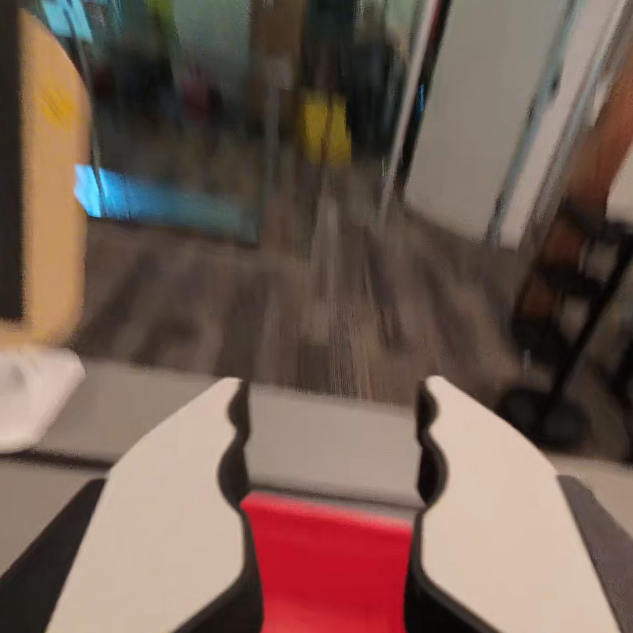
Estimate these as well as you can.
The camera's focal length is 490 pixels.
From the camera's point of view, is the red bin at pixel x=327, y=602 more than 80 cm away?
No.

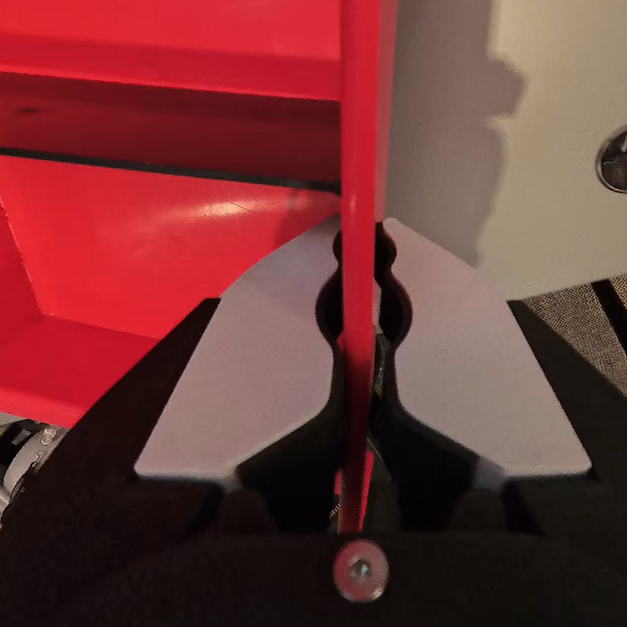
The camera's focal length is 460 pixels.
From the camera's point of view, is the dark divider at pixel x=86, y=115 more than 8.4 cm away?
Yes.

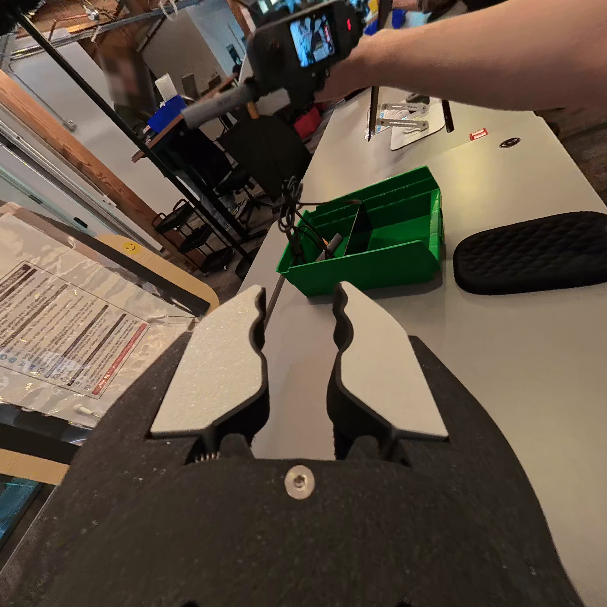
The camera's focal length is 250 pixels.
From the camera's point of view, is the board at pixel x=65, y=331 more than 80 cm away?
No.

